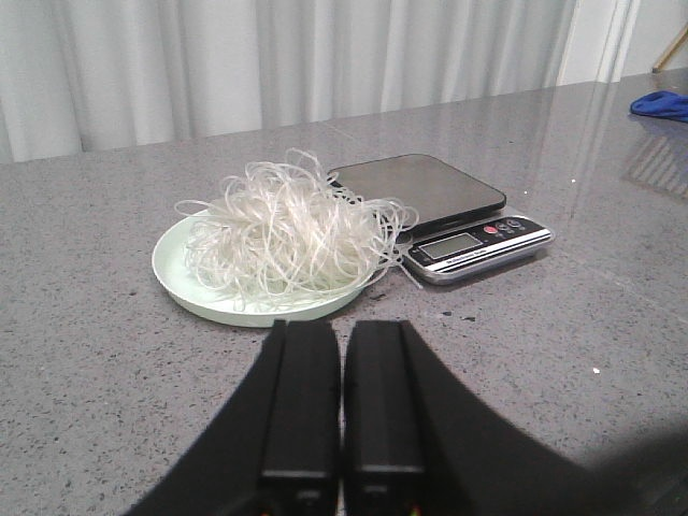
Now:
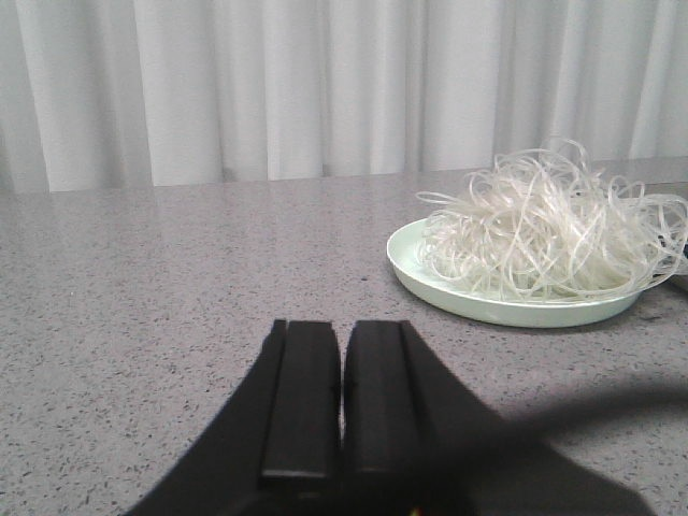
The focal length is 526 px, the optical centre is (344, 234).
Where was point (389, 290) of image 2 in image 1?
[159, 304]
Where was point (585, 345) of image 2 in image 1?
hidden
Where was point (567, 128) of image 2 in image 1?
[326, 86]
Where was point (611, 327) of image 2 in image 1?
[348, 311]
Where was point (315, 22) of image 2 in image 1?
out of view
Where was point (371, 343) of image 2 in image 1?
on the gripper
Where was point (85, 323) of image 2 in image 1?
out of view
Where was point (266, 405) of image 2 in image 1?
on the gripper
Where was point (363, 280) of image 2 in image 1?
[132, 294]
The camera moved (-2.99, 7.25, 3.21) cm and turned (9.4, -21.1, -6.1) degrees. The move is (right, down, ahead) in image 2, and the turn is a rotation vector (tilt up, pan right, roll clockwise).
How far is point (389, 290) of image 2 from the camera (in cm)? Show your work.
Same point in image 1: (159, 304)
Lens distortion: small
Corrected for the turn = (159, 304) rotated by (-9.4, 21.1, 6.1) degrees = (347, 379)
Shift in y = 379 − 290 = 89 px
Pixels from centre = 379 − 234 = 145 px
Depth = (focal length × move down − pixels from centre × move ahead) / shift = (526 × 7.25 − 145 × 3.21) / 89 = (3813.5 − 465.45) / 89 = 3348.05 / 89 = 37.6 cm
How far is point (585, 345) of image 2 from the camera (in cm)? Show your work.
Same point in image 1: hidden, so can't triangulate
Depth ≈ 30.8 cm
